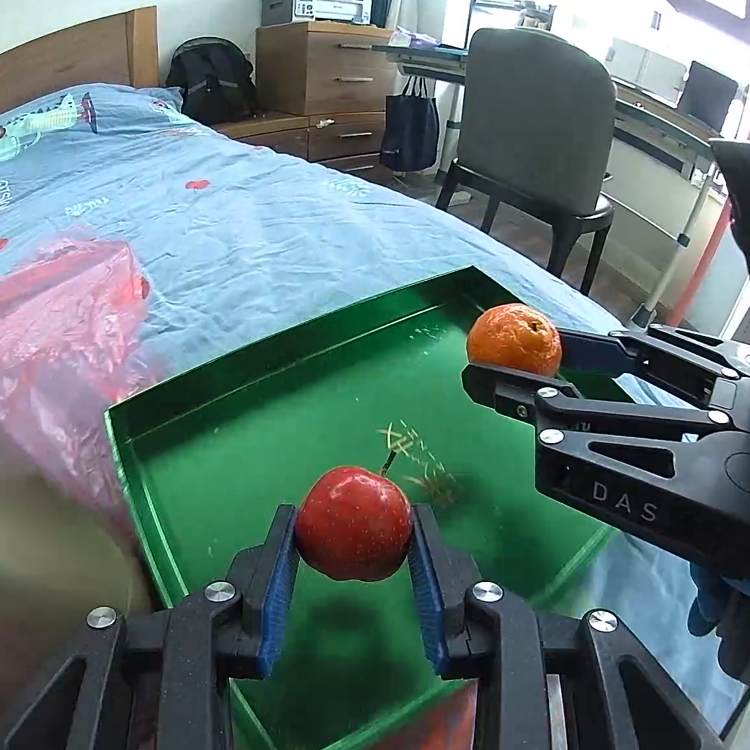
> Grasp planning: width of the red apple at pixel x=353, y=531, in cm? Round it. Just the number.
3
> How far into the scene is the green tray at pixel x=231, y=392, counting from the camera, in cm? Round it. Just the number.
26
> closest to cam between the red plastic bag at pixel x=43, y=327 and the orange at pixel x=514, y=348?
orange
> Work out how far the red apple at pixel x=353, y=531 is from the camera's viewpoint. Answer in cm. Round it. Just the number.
10
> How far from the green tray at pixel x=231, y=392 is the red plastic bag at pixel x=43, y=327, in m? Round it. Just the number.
0.22
